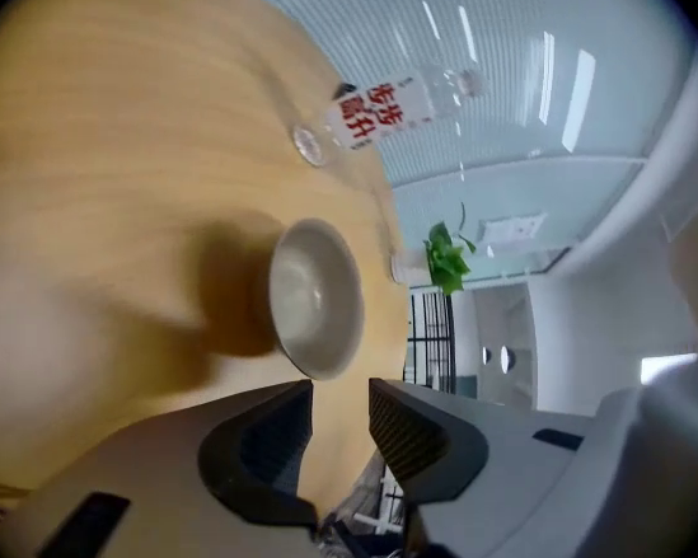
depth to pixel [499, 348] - 3061 millimetres
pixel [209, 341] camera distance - 99 millimetres
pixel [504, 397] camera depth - 2718 millimetres
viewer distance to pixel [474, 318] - 3529 millimetres
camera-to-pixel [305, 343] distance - 151 millimetres
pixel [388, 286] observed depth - 462 millimetres
